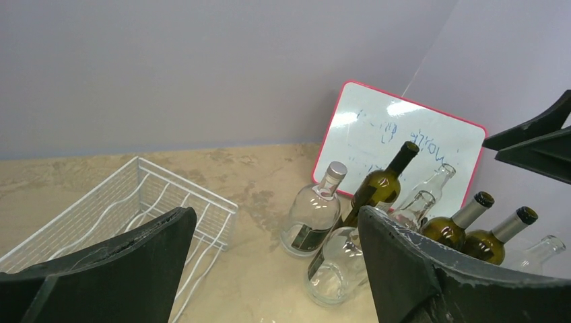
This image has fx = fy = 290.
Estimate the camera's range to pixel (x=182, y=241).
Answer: around 5.2 inches
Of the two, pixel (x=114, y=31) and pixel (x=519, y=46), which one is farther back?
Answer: pixel (x=519, y=46)
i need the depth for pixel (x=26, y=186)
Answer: around 22.0 inches
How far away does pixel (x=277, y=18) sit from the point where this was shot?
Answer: around 24.9 inches
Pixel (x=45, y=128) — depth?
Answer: around 23.0 inches
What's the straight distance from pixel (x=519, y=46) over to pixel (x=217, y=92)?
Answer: around 29.6 inches
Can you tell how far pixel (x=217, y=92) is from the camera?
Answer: around 27.3 inches
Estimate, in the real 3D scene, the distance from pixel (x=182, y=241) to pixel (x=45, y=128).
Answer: around 25.4 inches
